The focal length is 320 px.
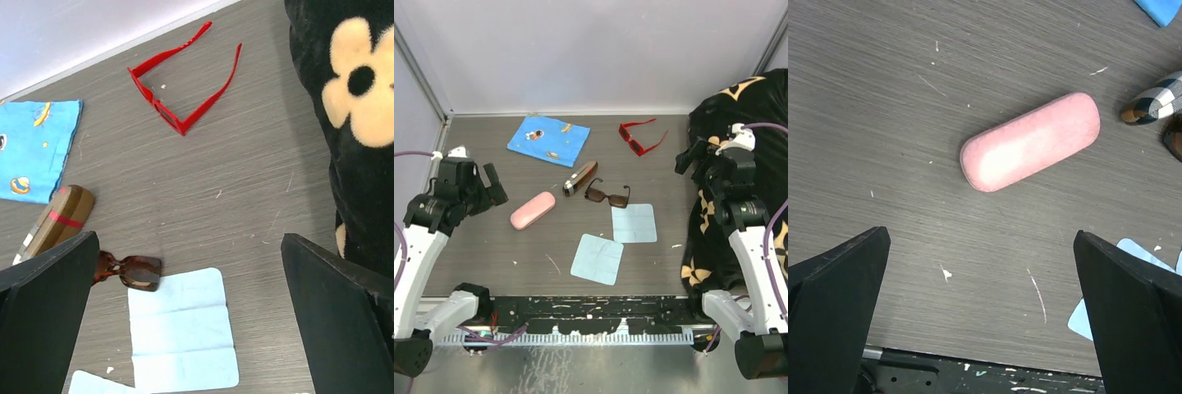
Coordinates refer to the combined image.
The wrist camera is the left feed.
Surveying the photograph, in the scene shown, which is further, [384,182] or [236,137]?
[236,137]

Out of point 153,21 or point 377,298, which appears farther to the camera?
point 153,21

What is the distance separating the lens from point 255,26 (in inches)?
19.02

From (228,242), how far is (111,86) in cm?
34.8

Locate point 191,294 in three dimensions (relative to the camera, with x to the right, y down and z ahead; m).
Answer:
(-0.008, 0.123, 0.406)

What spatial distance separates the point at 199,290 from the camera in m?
0.404

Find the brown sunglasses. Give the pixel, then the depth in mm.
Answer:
(138, 272), 436 mm

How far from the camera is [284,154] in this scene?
413 millimetres

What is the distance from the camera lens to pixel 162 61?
0.531 metres

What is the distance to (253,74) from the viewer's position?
46.1 centimetres

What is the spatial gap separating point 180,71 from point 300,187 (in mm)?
268

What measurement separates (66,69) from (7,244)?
0.346m

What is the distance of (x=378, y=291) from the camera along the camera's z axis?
7.9 cm

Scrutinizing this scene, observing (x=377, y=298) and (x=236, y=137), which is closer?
(x=377, y=298)

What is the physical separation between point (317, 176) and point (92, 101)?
15.77 inches

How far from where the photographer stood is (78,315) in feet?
0.413

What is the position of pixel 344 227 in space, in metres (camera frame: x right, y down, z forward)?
(0.128, 0.026, 0.280)

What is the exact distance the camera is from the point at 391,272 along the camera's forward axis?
20.8 cm
